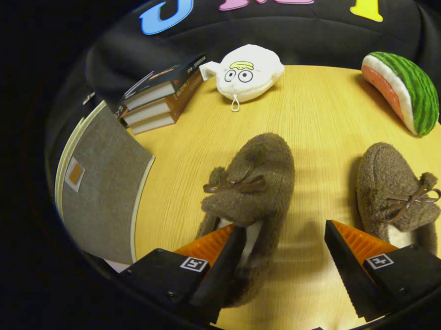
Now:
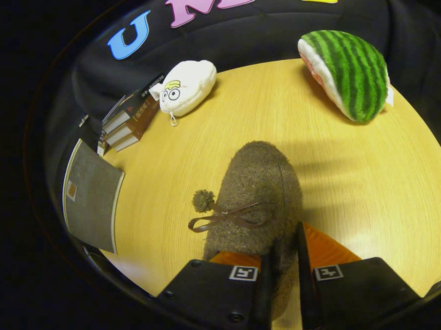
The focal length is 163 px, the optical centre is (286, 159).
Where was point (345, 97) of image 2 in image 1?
[417, 116]
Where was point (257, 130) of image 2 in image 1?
[347, 130]
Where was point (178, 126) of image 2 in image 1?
[240, 113]
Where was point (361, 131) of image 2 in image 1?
[419, 143]
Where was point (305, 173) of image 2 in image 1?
hidden
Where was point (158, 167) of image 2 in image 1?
[222, 157]
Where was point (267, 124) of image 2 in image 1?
[355, 127]
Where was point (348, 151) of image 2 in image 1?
[417, 156]
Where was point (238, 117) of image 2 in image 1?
[321, 115]
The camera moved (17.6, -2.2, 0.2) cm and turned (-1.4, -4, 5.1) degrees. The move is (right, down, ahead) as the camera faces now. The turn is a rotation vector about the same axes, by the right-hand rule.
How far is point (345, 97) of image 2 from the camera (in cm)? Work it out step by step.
In image 1: (417, 116)
Lens distortion: too large to triangulate
Depth ≈ 21.5 cm
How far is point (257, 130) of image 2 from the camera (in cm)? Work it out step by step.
In image 1: (347, 130)
Lens distortion: too large to triangulate
Depth ≈ 26.9 cm
